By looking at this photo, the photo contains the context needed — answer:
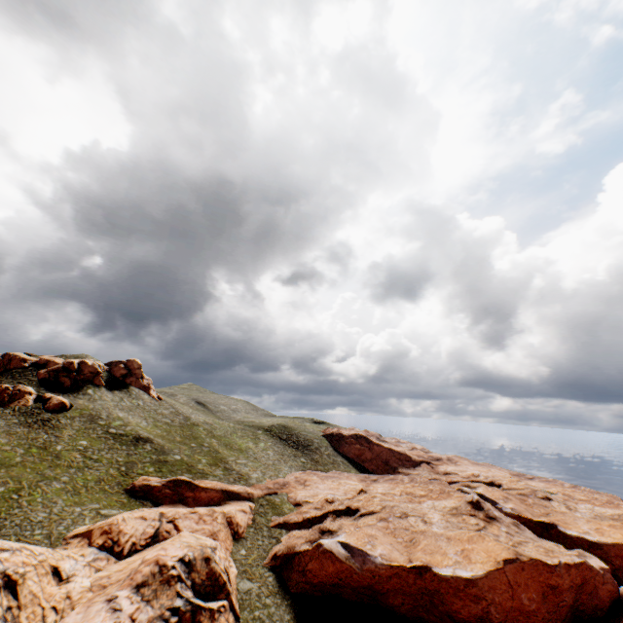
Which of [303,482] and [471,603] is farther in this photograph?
[303,482]

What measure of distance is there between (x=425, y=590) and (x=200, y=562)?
23.5m

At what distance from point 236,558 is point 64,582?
17.0 metres

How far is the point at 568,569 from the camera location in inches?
1417

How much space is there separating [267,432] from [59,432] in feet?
139

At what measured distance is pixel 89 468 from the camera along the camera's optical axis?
4491 cm

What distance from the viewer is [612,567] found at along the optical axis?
45844mm

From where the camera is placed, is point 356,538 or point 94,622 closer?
point 94,622

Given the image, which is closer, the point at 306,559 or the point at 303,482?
the point at 306,559

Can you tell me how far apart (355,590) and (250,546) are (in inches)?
532

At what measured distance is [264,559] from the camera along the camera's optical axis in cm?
3756

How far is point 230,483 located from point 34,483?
25.6m

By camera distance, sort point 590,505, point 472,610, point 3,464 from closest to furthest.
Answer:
point 472,610, point 3,464, point 590,505

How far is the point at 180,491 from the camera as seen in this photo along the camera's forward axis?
44.4 meters

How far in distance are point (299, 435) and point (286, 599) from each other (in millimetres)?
46649

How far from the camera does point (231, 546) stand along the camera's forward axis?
38.2 m

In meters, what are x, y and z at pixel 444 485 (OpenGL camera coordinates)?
(25.95, -33.94, -60.84)

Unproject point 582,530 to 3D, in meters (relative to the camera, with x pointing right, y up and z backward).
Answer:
(44.11, -35.56, -50.69)

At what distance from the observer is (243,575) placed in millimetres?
34469

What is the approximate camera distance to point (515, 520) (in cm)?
4919

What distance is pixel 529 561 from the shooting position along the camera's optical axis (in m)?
33.9

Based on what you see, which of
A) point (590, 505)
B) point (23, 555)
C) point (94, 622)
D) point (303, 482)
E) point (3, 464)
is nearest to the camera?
point (94, 622)

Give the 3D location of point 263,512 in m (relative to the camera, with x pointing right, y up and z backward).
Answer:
(-7.10, -29.62, -45.91)
